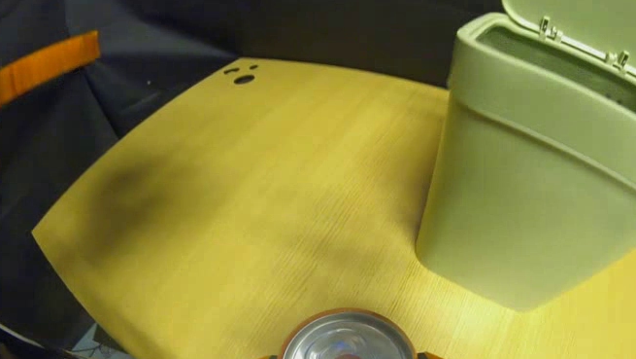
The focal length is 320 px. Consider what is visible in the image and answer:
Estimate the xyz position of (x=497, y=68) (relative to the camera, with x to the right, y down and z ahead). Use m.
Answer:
(0.091, -0.071, 0.138)

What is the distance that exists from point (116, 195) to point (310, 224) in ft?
1.226

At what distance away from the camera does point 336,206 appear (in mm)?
410

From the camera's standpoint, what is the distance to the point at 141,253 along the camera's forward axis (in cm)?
38.5

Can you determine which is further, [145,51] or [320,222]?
[145,51]

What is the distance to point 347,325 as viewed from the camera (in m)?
0.128

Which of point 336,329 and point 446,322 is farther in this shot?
point 446,322

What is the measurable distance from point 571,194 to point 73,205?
0.733 meters

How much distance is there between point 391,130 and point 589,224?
40.2cm

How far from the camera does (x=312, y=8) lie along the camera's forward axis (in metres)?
0.573

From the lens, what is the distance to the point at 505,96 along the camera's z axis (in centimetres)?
14.5

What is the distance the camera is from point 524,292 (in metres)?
0.237

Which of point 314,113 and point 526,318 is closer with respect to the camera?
point 526,318

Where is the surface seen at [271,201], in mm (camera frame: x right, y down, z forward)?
(-64, 34, 428)

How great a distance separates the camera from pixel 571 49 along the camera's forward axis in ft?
0.693

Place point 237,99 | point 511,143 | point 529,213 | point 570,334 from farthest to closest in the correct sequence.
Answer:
point 237,99
point 570,334
point 529,213
point 511,143

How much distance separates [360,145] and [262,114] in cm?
22.6

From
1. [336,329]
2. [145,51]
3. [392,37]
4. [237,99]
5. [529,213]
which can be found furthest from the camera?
[145,51]

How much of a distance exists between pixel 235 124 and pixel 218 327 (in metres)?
0.431

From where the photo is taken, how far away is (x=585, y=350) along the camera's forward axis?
8.11 inches

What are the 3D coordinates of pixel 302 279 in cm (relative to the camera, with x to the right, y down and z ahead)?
(-1.8, 12.5, 33.3)

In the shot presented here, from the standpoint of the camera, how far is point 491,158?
6.99 inches
